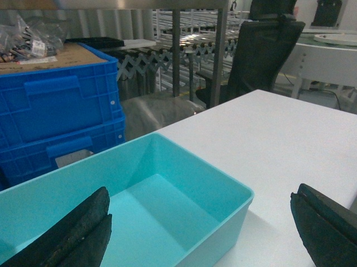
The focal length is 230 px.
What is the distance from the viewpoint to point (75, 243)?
7.2 centimetres

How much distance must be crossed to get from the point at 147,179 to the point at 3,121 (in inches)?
12.95

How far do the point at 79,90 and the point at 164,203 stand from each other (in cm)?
33.6

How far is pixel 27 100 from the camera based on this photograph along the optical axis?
0.480 m

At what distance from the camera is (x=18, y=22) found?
24.56 inches

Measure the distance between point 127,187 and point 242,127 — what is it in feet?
1.335

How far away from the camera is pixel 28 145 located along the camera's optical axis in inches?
20.14

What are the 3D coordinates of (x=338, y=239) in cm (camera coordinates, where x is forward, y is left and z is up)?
(7.5, -5.2, -3.4)

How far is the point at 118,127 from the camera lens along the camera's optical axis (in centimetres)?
63.1

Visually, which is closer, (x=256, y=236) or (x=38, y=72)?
(x=256, y=236)

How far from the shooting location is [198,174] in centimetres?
38.2

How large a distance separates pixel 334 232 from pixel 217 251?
0.249 metres

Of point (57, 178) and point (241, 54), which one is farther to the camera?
point (241, 54)

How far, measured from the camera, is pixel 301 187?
0.321ft

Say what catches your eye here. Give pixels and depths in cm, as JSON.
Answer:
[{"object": "blue box", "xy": [167, 195], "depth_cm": 43.4}]

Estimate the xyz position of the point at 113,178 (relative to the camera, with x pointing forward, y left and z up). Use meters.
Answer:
(0.418, 0.131, -0.075)

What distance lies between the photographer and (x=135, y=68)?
1.629 meters

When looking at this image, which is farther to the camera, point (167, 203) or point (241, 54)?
point (241, 54)
